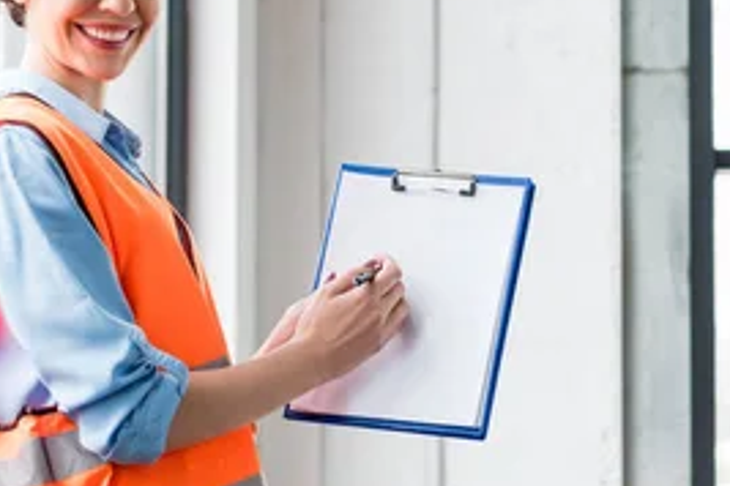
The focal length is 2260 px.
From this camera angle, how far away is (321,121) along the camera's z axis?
3.18 metres

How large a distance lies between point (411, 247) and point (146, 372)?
37 centimetres

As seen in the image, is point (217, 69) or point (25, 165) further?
point (217, 69)

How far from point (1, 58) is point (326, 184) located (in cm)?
83

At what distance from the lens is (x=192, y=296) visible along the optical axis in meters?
1.95

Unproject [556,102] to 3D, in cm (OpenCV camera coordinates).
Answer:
(26, -19, 311)

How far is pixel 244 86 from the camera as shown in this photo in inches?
122

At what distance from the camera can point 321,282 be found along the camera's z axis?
2.02 meters

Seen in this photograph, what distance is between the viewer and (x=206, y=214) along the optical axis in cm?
307

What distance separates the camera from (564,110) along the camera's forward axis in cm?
310

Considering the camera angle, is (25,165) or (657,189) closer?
(25,165)

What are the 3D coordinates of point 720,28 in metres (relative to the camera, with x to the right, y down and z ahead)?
(0.50, -0.30, 3.21)

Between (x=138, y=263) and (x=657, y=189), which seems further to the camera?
(x=657, y=189)

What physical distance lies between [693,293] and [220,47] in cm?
73

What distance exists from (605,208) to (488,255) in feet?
3.53

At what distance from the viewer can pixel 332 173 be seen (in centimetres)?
317

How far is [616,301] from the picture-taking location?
307 centimetres

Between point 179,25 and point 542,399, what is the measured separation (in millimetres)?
710

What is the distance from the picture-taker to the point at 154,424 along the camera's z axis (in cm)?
176

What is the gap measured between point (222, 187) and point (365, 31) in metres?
0.32

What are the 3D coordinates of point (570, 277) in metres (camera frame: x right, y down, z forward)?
(0.28, 0.05, 3.08)
